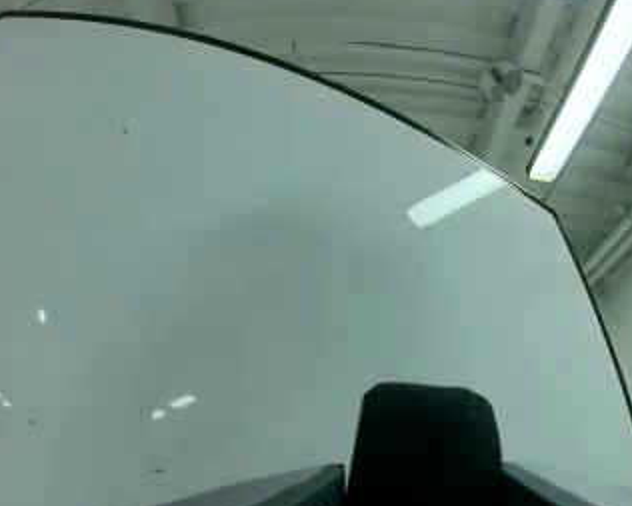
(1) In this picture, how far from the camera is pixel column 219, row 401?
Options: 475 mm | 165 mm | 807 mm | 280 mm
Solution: 165 mm
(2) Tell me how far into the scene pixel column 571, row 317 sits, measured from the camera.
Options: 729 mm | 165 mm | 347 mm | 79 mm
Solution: 347 mm
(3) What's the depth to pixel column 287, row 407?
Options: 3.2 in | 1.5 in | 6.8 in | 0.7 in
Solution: 6.8 in
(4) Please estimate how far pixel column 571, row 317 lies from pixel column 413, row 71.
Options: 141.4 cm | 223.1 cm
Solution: 141.4 cm
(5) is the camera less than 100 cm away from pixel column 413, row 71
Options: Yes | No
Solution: No
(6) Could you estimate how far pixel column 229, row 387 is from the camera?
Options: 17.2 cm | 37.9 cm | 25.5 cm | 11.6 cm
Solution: 17.2 cm
